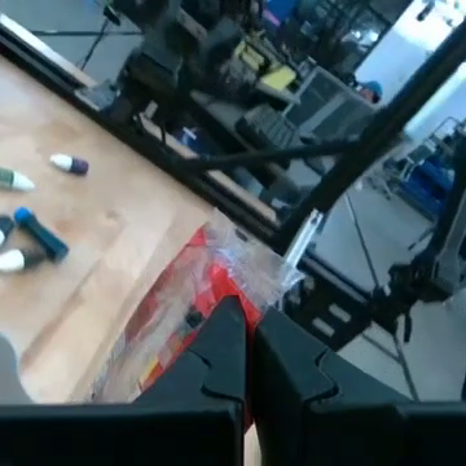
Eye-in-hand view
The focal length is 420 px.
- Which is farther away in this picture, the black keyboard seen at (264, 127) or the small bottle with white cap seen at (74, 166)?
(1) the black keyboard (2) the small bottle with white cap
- 1
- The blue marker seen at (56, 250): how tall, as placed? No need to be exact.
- 18 millimetres
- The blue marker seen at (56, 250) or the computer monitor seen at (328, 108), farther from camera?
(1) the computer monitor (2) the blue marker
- 1
